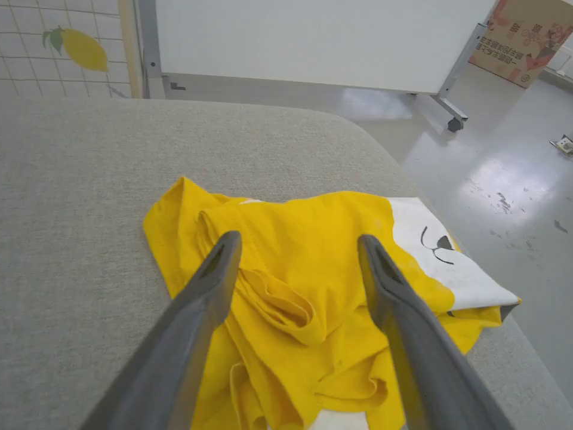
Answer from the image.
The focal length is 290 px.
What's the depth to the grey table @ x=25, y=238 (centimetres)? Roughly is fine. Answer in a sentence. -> The grey table @ x=25, y=238 lies at roughly 16 cm from the camera.
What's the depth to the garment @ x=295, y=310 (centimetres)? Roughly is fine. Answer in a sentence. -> The garment @ x=295, y=310 lies at roughly 14 cm from the camera.
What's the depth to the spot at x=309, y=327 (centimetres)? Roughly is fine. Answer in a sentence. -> The spot at x=309, y=327 lies at roughly 13 cm from the camera.
